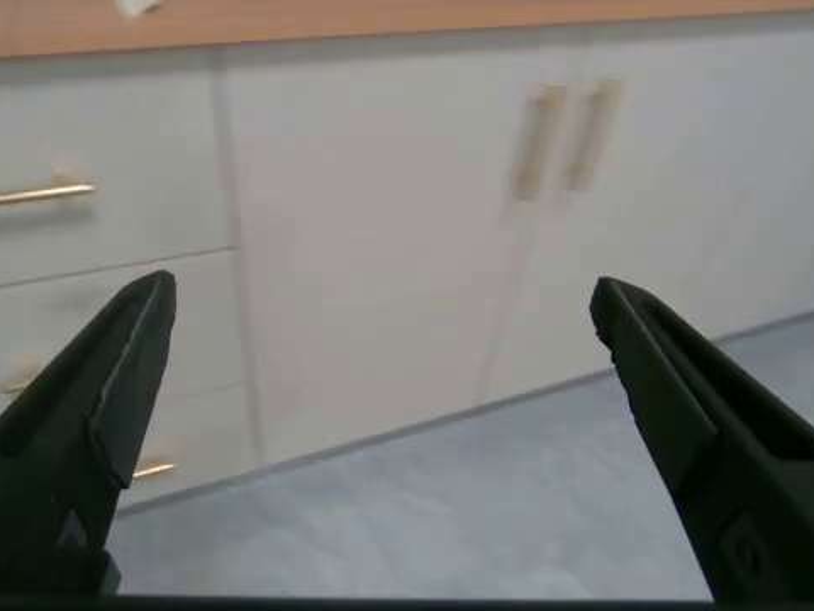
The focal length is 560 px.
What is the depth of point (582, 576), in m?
0.907
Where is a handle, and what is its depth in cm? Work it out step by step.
Pixel: (607, 92)
Edges: (572, 189), (612, 77)
Apparent size = √((612 - 572)² + (189 - 77)²) = 119 px
Physical size ≈ 13.8 cm
Distance from the camera = focal length × physical size / apparent size = 560 × 13.8 / 119 = 64.9 cm
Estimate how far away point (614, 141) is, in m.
0.678
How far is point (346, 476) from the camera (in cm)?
100.5
